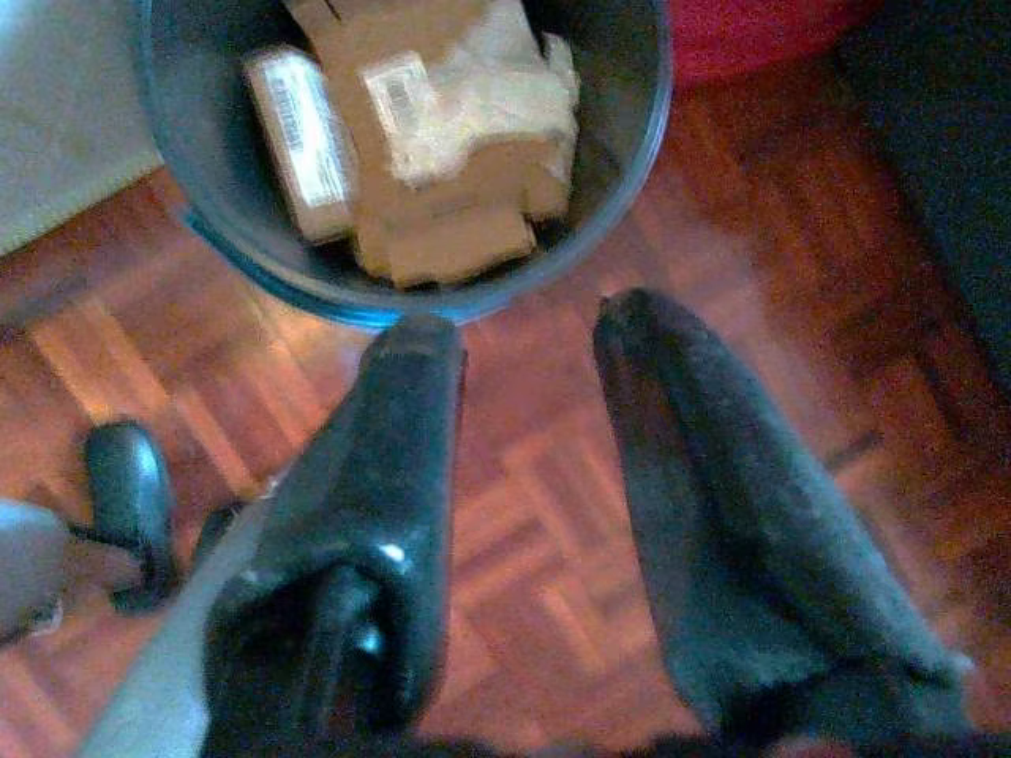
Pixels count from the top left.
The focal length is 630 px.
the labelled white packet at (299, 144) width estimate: 51 mm
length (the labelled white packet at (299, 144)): 136 mm
